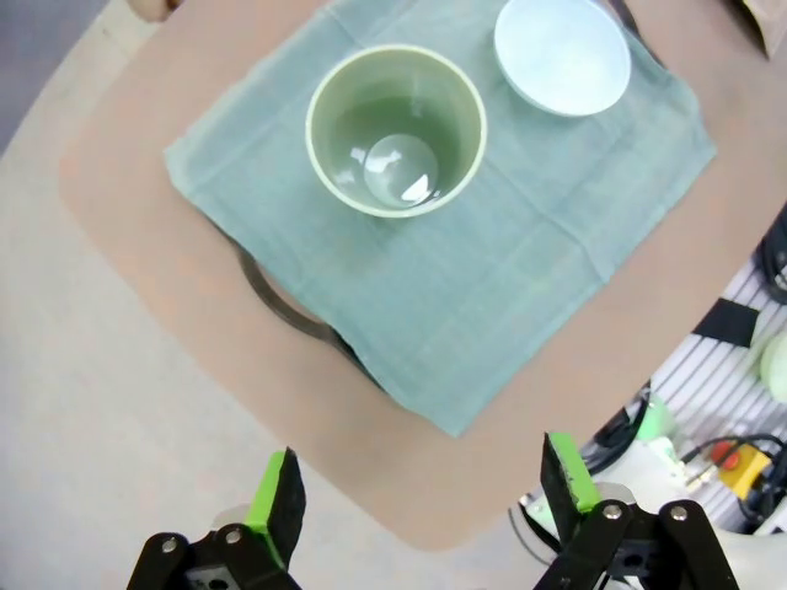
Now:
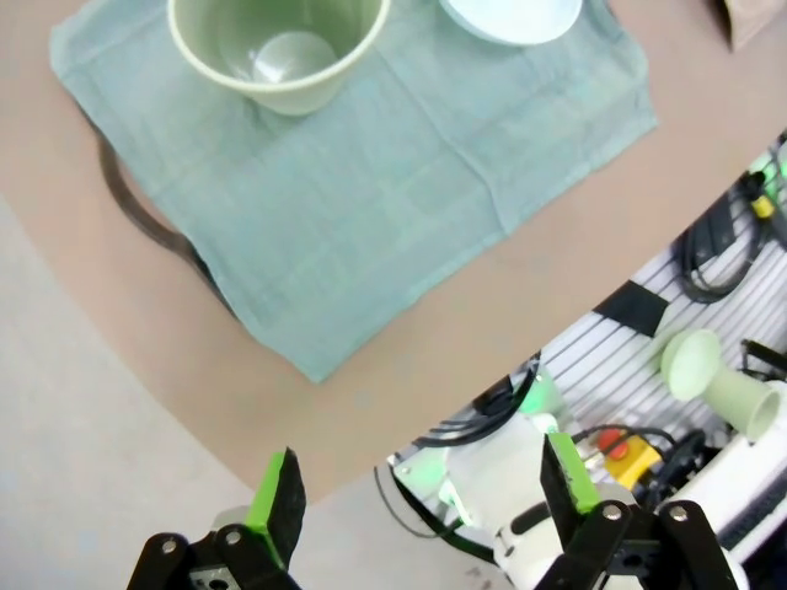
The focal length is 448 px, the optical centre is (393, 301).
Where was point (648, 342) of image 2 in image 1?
[746, 352]
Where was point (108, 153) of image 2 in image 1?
[249, 261]
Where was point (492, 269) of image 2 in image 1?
[597, 315]
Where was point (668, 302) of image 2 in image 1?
[758, 311]
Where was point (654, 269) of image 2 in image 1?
[741, 282]
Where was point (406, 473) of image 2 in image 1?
[538, 511]
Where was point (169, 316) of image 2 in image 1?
[319, 394]
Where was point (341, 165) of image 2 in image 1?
[455, 246]
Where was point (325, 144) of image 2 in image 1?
[438, 230]
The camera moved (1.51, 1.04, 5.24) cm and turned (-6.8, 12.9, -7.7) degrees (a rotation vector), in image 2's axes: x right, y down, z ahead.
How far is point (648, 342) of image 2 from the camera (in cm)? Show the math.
Same point in image 1: (746, 352)
Lens distortion: too large to triangulate
Estimated depth ≈ 58.4 cm
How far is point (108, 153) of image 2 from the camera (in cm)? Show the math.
Same point in image 1: (249, 261)
Lens distortion: too large to triangulate
Estimated depth ≈ 25.6 cm
